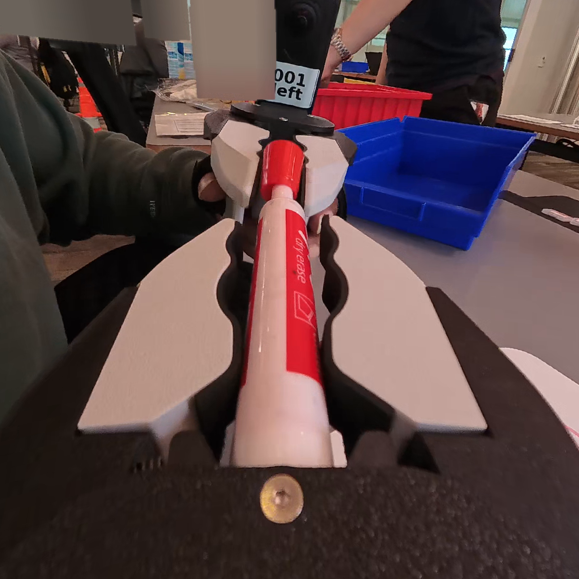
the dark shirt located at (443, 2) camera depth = 33 inches
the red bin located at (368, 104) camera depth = 31 inches
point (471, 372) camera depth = 3 inches
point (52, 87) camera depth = 125 inches
